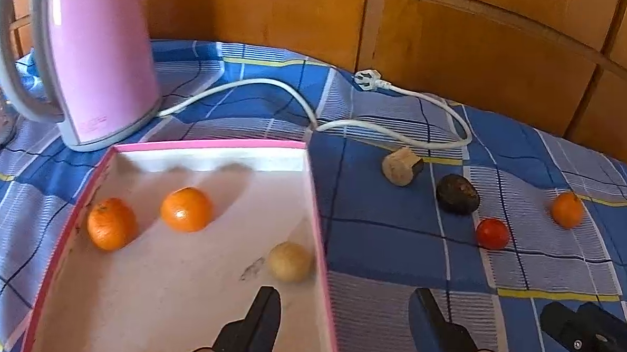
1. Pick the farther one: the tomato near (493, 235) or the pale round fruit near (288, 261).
tomato
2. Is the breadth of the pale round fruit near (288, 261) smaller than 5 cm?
Yes
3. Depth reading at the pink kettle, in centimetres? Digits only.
21.8
